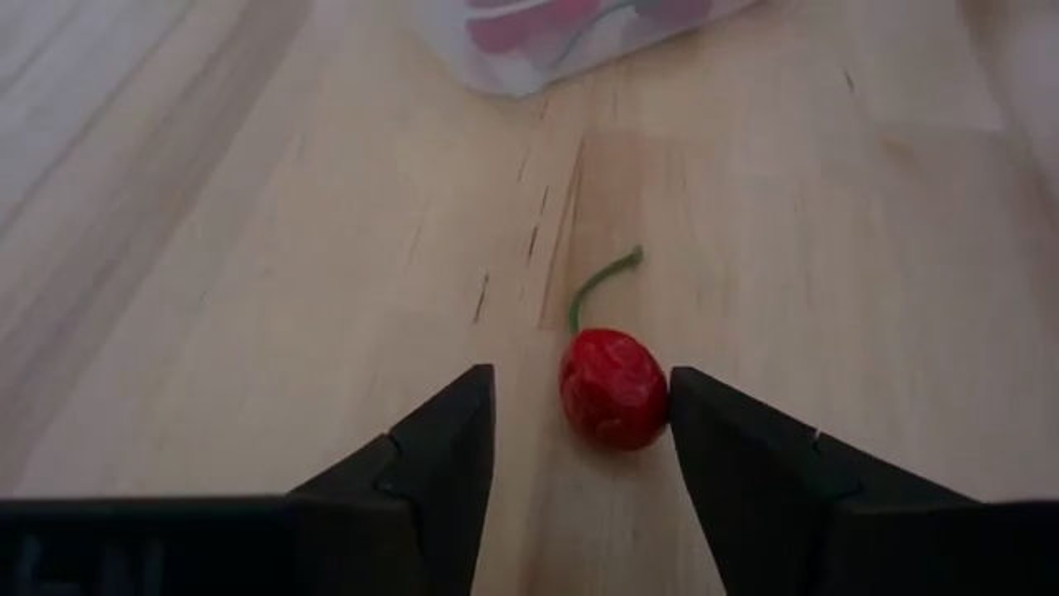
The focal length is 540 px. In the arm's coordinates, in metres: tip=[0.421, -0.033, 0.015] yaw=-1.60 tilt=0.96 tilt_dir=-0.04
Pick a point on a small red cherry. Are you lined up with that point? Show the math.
Small red cherry: at (613, 386)
Spot straight below the gripper: (582, 396)
Offset right in the image ~ 0.005 m
Offset up in the image ~ 0.000 m
Image right, in the arm's axes = (cos(yaw), sin(yaw)) = (cos(-1.60), sin(-1.60)) = (-0.029, -1.000)
Image up, in the arm's axes = (-sin(yaw), cos(yaw)) = (1.000, -0.029)
Move = offset right * image right + offset up * image up = 0.005 * (-0.029, -1.000) + 0.000 * (1.000, -0.029) = (0.000, -0.005) m
Target = tip + move = (0.421, -0.033) + (0.000, -0.005) = (0.421, -0.038) m
Distance to move = sqrt(0.000**2 + (-0.005)**2) = 0.005 m
Lined up (within 0.02 m)? 0.005 < 0.02, so yes
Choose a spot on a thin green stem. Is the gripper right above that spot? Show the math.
Thin green stem: at (588, 283)
Spot straight below the gripper: (582, 396)
Offset right in the image ~ 0.005 m
Offset up in the image ~ 0.040 m
Image right, in the arm's axes = (cos(yaw), sin(yaw)) = (cos(-1.60), sin(-1.60)) = (-0.029, -1.000)
Image up, in the arm's axes = (-sin(yaw), cos(yaw)) = (1.000, -0.029)
Move = offset right * image right + offset up * image up = 0.005 * (-0.029, -1.000) + 0.040 * (1.000, -0.029) = (0.040, -0.006) m
Target = tip + move = (0.421, -0.033) + (0.040, -0.006) = (0.461, -0.039) m
Distance to move = sqrt(0.040**2 + (-0.006)**2) = 0.040 m
Lined up (within 0.02 m)? 0.040 >= 0.02, so no
